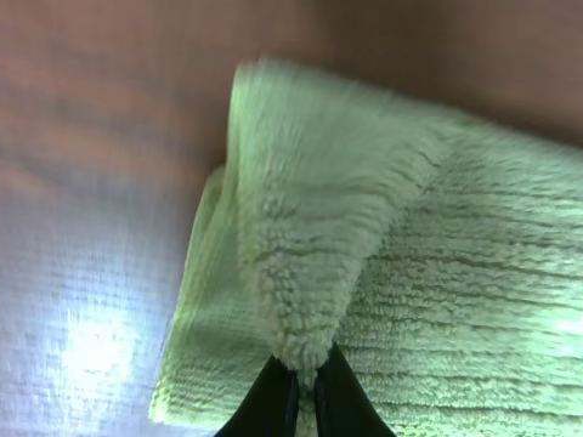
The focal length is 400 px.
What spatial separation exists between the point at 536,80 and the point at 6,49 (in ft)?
0.54

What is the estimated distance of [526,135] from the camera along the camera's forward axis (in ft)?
0.43

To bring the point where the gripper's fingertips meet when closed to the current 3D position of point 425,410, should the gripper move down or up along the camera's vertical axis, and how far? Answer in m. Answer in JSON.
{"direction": "down", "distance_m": 0.031}

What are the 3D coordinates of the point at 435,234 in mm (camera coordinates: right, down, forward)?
(46, 5, 124)

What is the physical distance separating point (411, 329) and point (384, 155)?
0.06 meters

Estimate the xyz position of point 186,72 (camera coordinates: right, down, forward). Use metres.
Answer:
(-0.031, -0.043, 0.116)

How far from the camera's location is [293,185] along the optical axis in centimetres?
11.4

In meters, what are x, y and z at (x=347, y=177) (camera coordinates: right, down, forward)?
(0.017, -0.012, 0.116)

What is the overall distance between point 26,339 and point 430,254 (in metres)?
0.13

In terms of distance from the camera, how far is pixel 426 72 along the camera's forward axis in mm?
126

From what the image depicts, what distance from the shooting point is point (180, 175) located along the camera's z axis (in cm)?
11.9

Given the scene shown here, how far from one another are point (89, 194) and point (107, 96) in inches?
1.13

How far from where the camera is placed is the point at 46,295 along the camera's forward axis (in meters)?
0.12

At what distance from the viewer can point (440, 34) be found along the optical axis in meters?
0.12

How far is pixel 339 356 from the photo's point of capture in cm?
8.1

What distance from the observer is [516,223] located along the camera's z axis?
0.413 ft

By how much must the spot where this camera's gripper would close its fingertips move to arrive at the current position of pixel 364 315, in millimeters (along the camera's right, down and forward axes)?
(21, -4, 28)

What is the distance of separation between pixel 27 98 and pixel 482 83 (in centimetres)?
13.9

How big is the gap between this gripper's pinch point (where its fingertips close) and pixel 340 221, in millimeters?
41

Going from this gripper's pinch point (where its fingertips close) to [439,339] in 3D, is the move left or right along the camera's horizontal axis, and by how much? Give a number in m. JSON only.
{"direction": "right", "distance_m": 0.047}

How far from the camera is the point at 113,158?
0.12m

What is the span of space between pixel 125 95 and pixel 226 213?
1.76 inches
